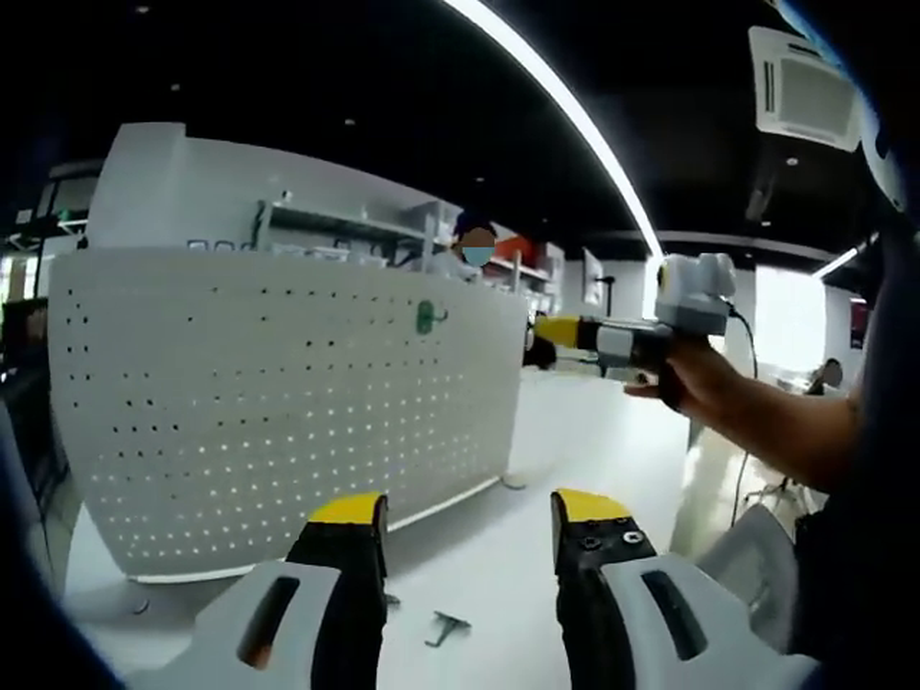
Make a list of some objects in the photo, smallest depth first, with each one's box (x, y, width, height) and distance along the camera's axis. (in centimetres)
- green pegboard hook: [417, 300, 31, 35]; 40.0 cm
- white shelf: [270, 206, 156, 37]; 189.5 cm

